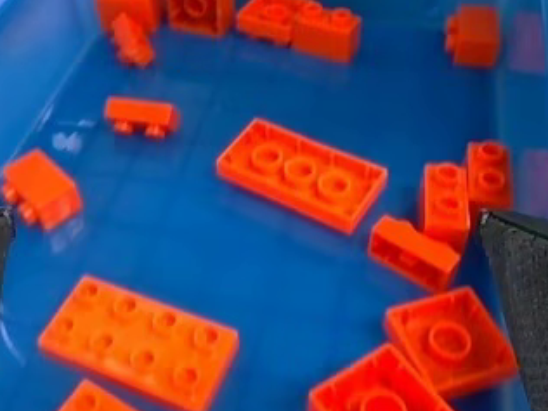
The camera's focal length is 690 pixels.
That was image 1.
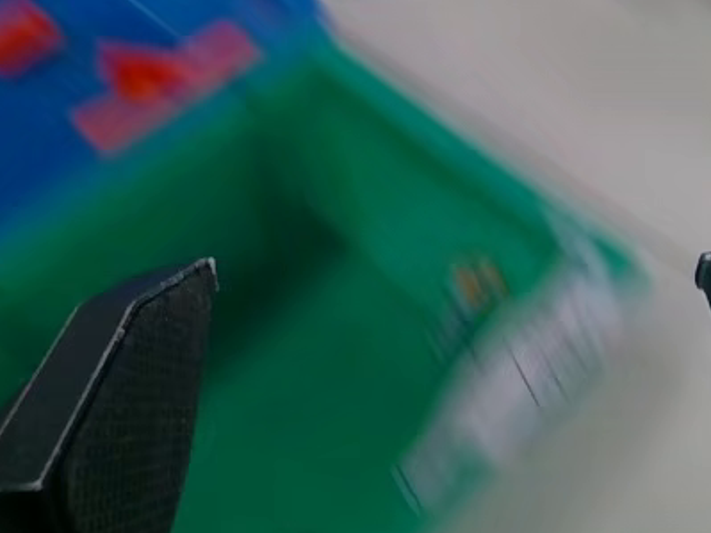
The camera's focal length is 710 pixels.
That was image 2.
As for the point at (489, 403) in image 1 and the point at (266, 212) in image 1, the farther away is the point at (266, 212) in image 1.
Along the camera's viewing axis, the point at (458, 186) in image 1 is 256mm out.
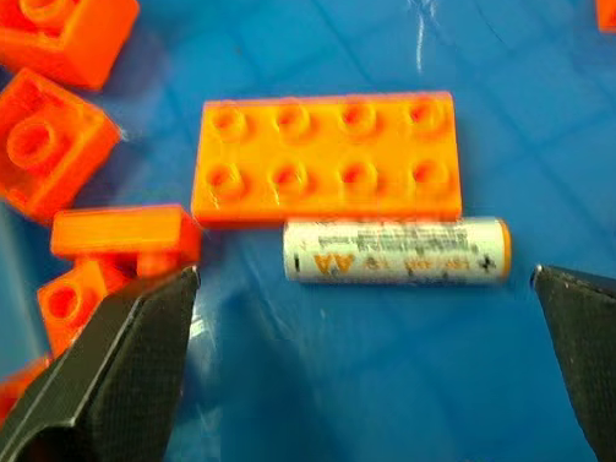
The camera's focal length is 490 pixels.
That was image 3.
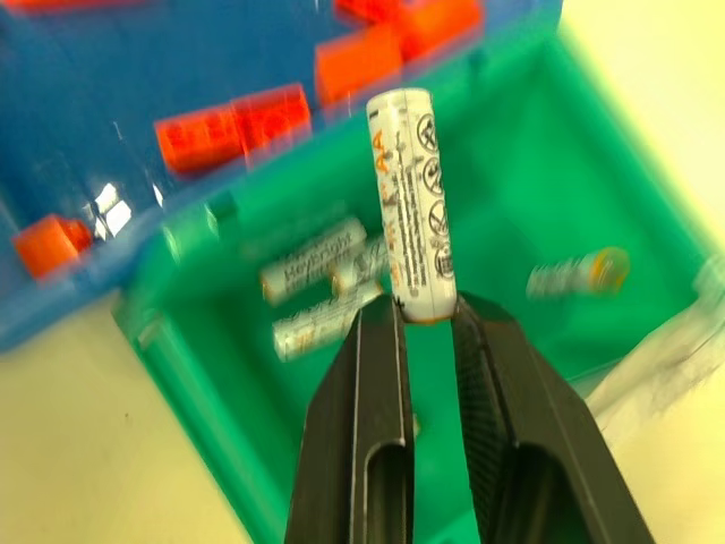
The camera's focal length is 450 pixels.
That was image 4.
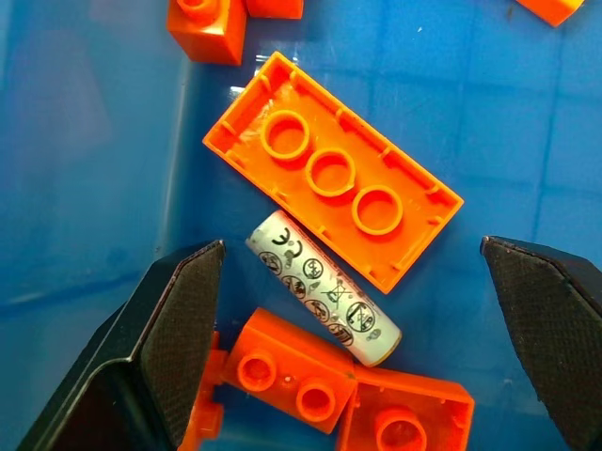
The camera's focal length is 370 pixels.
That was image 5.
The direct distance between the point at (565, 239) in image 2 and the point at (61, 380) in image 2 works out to 158mm.
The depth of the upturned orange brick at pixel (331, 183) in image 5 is 104mm.
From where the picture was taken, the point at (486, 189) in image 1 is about 250mm away.
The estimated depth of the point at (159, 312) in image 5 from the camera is 65mm.
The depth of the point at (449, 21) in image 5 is 114mm.
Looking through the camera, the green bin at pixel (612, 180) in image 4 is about 146mm away.
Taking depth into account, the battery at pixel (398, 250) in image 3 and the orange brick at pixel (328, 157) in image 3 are 29mm apart.
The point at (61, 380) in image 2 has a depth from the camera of 65mm.
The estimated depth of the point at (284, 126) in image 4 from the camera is 182mm.
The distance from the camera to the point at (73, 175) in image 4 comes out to 190mm.
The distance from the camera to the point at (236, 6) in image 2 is 284mm.
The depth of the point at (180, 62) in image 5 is 107mm.
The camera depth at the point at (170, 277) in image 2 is 87mm.
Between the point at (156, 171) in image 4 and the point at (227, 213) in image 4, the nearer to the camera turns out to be the point at (227, 213) in image 4.
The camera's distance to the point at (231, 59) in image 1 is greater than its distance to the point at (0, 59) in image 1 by 65mm.
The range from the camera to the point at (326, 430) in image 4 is 61mm.
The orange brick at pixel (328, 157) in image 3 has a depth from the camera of 118mm.
